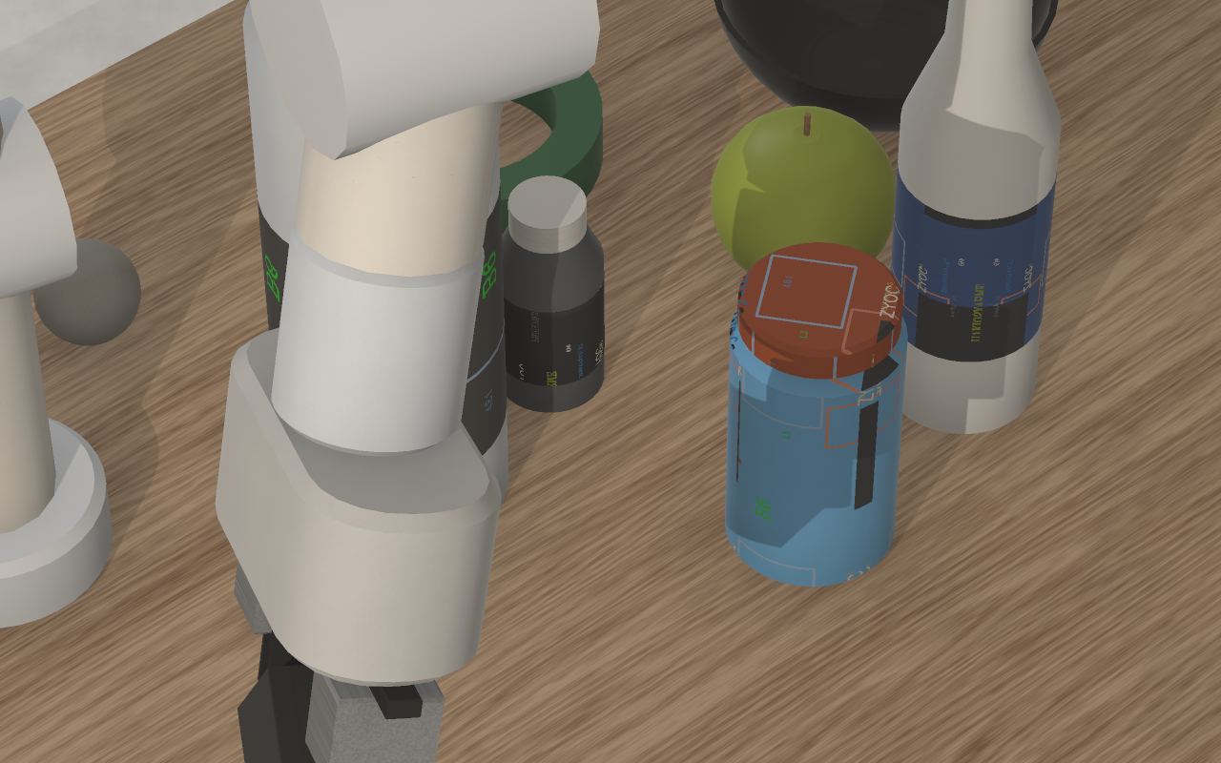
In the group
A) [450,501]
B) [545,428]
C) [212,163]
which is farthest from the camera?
[212,163]

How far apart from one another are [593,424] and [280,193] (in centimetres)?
21.7

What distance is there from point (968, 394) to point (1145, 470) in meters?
0.075

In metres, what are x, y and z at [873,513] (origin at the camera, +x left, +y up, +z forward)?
(-0.098, -0.049, 1.536)

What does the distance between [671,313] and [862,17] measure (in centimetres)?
19.8

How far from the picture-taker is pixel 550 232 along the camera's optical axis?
5.136 feet

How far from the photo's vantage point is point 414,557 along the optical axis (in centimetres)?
110.5

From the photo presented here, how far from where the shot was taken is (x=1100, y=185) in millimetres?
1718

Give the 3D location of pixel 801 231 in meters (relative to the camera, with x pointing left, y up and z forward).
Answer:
(-0.076, 0.059, 1.627)

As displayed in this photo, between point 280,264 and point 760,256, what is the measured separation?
0.238m

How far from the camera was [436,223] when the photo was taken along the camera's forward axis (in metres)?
1.098

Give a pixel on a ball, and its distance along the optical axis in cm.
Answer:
[92, 296], 162.3 cm

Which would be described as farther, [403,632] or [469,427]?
[469,427]

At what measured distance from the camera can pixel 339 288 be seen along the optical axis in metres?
1.105

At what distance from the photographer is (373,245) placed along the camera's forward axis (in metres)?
1.097

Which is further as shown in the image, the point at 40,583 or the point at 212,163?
the point at 212,163

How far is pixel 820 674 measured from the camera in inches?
60.23

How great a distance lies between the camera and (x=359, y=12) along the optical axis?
105.2 cm
